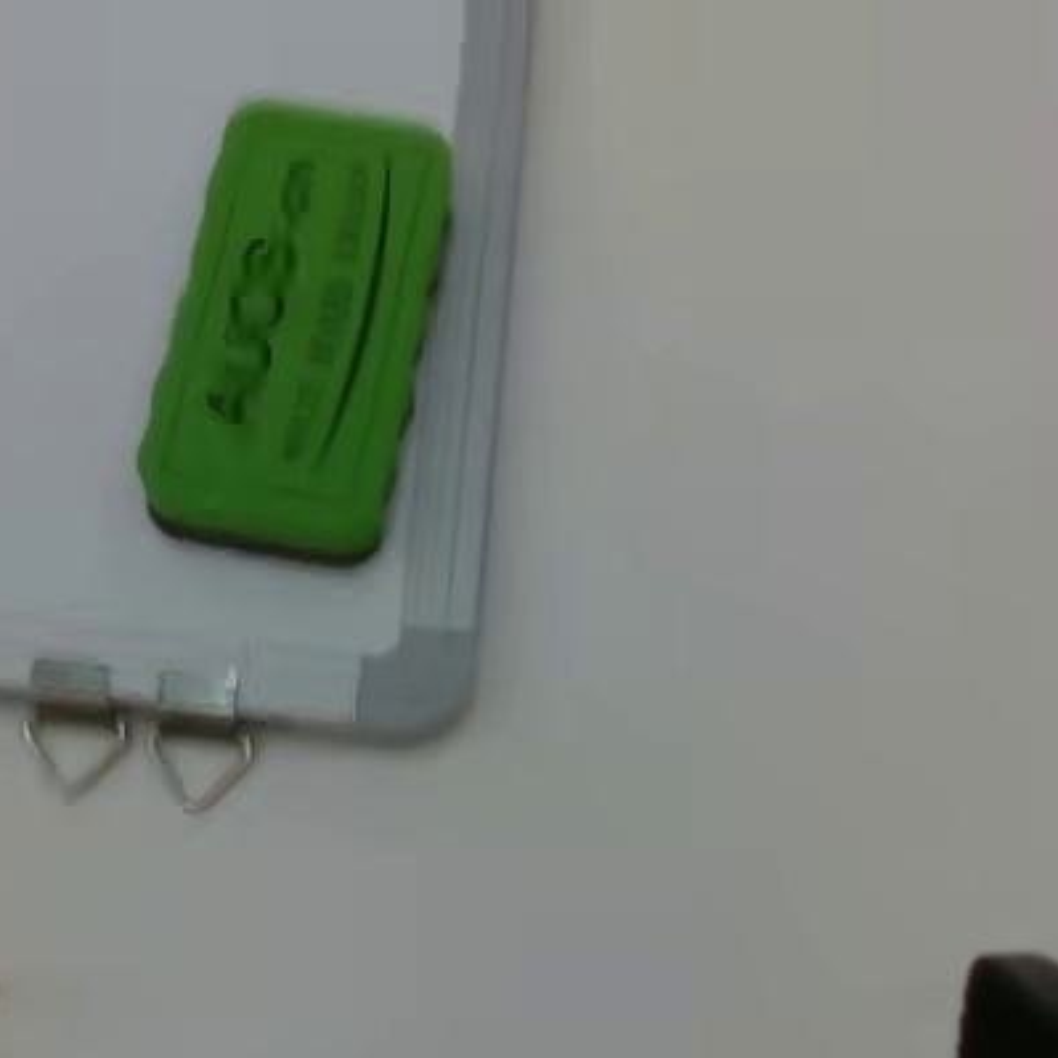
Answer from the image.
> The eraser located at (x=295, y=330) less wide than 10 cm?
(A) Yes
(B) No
(A) Yes
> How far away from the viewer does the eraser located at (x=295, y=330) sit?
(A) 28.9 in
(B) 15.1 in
(B) 15.1 in
